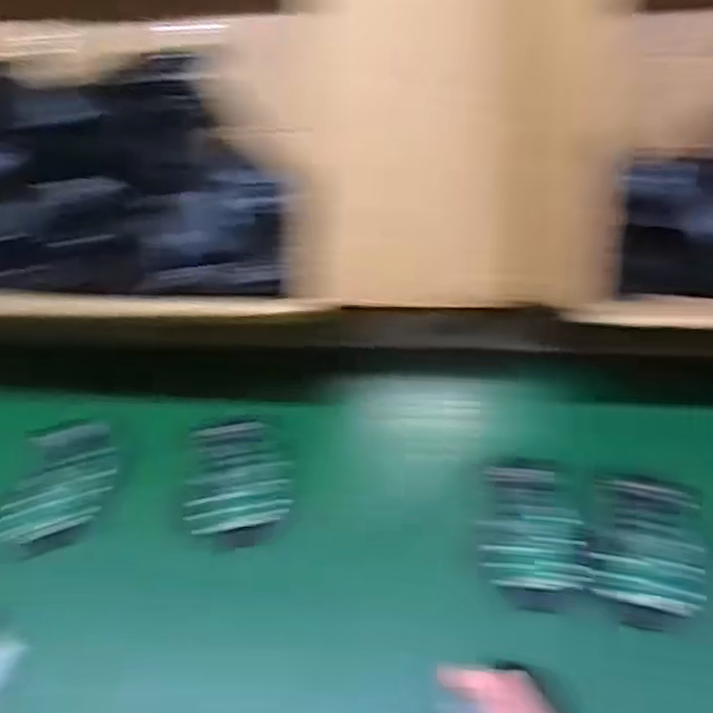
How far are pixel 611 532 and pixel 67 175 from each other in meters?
0.568

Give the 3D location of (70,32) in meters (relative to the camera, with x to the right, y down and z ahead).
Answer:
(-0.297, -0.337, 0.712)

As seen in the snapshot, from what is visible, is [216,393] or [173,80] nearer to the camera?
[173,80]

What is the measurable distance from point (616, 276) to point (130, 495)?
0.406 metres

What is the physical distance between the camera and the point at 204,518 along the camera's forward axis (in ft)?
1.754

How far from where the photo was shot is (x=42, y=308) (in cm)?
66.6

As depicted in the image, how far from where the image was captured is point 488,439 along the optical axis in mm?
781

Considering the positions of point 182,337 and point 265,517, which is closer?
point 265,517

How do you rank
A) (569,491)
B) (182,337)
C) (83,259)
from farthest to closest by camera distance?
(182,337) > (83,259) > (569,491)

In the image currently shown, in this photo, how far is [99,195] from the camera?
25.41 inches

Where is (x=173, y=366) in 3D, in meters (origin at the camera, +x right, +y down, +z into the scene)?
(-0.196, 0.011, 0.733)

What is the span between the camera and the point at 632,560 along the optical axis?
1.585 feet

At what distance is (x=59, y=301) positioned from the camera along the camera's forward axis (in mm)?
667

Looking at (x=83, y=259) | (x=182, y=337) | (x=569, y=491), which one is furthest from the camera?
(x=182, y=337)

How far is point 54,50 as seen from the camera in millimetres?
702

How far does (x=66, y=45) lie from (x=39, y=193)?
182 millimetres

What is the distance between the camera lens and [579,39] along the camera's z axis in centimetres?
45.6

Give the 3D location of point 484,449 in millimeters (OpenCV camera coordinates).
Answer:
(146, 105, 780)

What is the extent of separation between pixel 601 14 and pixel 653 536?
0.360 m

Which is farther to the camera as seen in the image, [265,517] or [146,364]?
[146,364]

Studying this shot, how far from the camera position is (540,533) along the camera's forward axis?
1.668 ft

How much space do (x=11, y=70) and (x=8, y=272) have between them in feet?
0.677

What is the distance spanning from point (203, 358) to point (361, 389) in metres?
0.186
